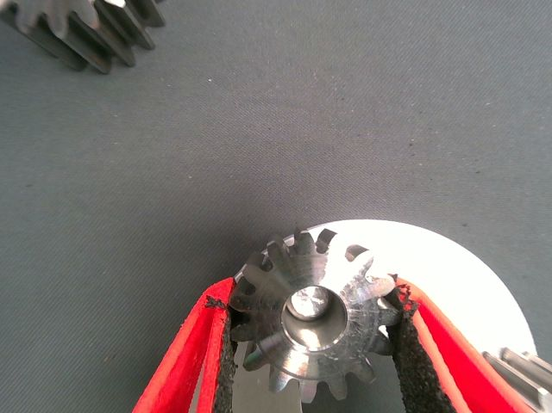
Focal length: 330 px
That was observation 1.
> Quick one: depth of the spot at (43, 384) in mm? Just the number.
125
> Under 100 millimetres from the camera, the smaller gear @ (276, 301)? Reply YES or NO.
YES
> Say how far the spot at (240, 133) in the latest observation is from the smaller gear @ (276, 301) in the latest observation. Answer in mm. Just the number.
70
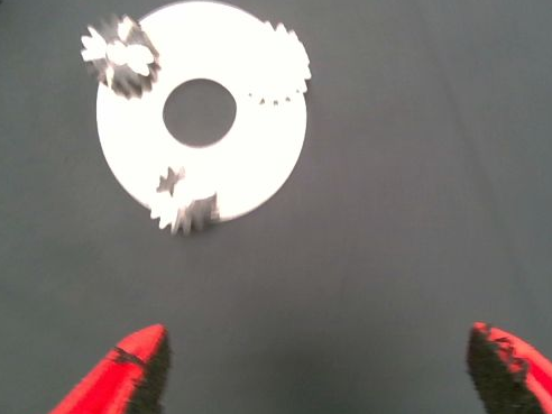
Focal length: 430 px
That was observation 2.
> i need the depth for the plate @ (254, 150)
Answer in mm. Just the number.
280
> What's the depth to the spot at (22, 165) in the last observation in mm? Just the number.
297
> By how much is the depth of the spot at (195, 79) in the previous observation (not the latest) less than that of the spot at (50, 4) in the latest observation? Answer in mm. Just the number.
167
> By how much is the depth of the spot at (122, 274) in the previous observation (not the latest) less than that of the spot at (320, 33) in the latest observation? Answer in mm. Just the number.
158
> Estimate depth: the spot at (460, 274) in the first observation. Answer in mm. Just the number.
123
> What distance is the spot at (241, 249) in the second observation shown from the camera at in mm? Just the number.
285
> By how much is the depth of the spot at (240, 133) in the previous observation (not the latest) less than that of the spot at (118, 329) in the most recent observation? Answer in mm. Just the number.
172
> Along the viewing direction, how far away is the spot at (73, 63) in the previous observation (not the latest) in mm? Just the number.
118
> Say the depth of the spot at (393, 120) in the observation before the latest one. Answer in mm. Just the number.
127
